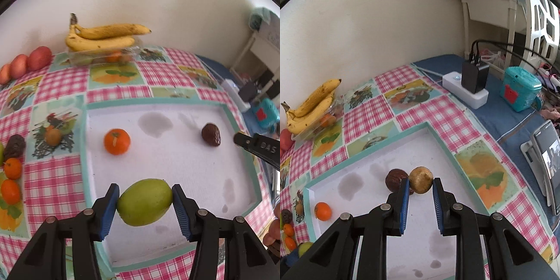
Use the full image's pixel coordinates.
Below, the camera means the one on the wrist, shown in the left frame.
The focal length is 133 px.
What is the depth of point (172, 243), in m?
0.152
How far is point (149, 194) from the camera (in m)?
0.095
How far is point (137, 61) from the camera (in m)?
0.299
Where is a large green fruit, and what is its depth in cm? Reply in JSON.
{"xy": [145, 202], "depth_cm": 9.2}
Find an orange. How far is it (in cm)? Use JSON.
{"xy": [117, 141], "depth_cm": 16.1}
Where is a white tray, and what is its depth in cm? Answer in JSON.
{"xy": [184, 172], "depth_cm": 19.6}
